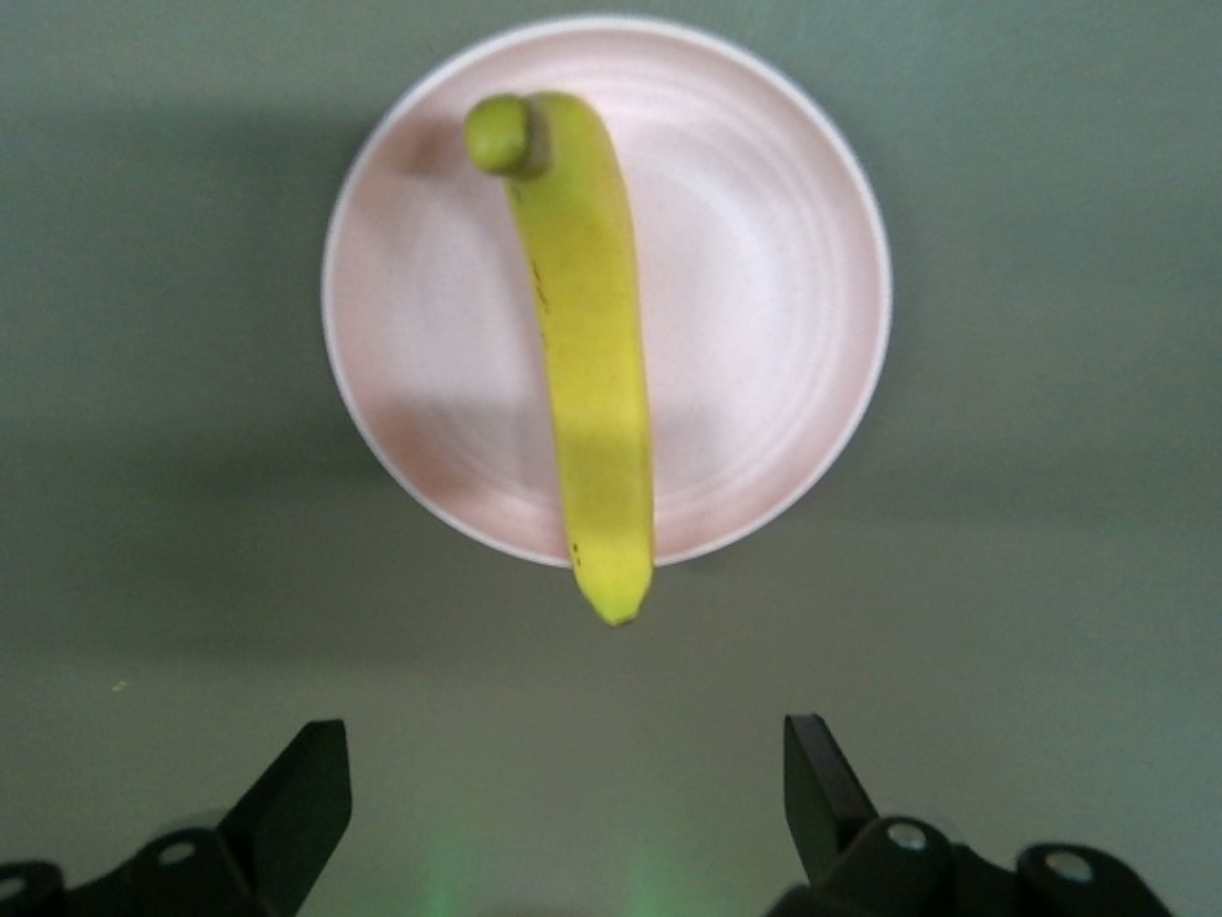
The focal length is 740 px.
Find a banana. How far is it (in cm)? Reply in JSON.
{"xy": [545, 142], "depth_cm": 19.5}
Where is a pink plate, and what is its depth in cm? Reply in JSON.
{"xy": [760, 239], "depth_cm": 25.6}
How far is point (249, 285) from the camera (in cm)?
27.2
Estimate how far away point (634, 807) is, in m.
0.409
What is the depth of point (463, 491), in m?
0.295
